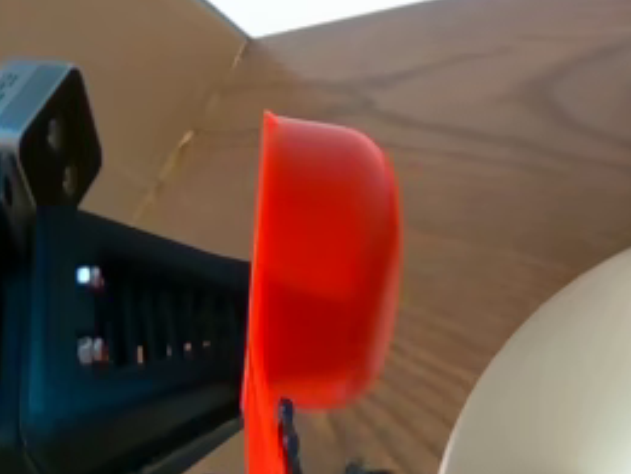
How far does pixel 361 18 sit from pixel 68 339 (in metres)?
0.65

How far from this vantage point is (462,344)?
431 millimetres

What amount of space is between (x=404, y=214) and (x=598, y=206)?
0.15 meters

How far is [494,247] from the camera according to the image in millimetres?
456

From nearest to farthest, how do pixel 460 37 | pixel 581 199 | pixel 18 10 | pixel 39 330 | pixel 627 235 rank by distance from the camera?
pixel 39 330 → pixel 627 235 → pixel 581 199 → pixel 460 37 → pixel 18 10

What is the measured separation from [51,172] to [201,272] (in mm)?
64

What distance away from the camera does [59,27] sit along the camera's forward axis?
0.84m

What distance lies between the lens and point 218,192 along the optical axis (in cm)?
78.6

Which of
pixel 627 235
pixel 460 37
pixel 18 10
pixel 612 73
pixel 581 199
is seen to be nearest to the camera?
pixel 627 235

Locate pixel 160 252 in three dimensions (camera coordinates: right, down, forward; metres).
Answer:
(-0.037, 0.004, 0.182)

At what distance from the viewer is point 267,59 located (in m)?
0.88

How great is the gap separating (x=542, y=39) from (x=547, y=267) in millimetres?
184

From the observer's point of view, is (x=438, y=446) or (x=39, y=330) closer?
(x=39, y=330)

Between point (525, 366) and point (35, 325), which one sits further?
point (525, 366)

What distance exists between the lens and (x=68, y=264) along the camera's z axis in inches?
6.77

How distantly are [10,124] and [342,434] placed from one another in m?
0.32

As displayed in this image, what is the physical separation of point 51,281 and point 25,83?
0.234ft

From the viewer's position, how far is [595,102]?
461 millimetres

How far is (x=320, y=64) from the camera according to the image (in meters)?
0.77

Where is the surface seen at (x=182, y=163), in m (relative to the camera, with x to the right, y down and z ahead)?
(-0.156, -0.085, 0.909)

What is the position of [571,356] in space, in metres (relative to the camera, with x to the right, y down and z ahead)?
(0.084, 0.040, 0.263)

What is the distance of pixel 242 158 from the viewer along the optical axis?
0.79 metres

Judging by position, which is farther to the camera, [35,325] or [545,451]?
[545,451]
